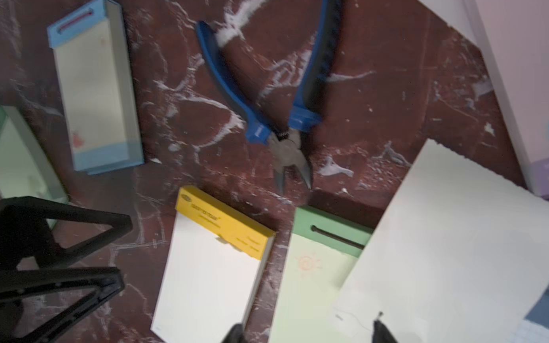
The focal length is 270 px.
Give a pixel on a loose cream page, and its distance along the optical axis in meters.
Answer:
(459, 264), 0.142 meters

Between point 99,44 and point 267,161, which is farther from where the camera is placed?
point 99,44

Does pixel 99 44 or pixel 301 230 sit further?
pixel 99 44

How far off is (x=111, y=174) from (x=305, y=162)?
239mm

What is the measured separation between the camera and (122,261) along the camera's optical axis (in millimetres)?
317

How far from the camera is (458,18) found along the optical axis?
151mm

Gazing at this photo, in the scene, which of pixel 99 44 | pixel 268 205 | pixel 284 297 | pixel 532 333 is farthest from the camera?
pixel 99 44

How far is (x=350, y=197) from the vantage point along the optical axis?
0.188m

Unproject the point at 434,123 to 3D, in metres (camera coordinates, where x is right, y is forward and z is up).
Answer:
(0.102, 0.160, 0.028)

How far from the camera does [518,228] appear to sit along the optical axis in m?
0.136

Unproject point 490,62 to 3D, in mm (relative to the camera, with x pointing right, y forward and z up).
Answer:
(121, 138, 57)

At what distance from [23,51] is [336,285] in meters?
0.463

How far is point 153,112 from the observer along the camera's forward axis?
282 mm

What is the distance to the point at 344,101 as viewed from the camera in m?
0.188

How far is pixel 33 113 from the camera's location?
15.09 inches

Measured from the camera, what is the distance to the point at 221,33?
0.236m

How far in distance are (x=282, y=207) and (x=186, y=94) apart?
0.436 feet

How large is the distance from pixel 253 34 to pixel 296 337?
223 mm
